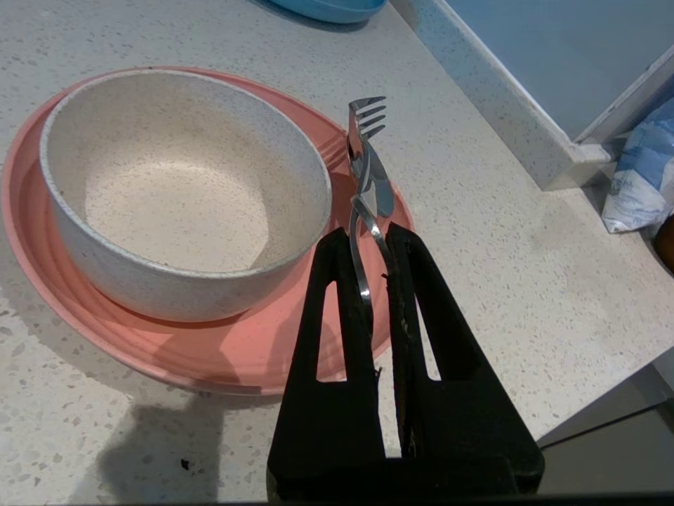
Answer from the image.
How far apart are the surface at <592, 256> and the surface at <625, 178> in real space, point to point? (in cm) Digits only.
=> 10.4
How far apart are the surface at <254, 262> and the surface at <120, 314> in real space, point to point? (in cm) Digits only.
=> 6.8
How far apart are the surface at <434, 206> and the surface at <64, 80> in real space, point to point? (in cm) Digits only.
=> 24.7
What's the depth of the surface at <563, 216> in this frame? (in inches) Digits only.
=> 15.9
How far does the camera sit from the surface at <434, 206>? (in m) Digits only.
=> 0.332
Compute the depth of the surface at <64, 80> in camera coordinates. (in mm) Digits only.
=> 264
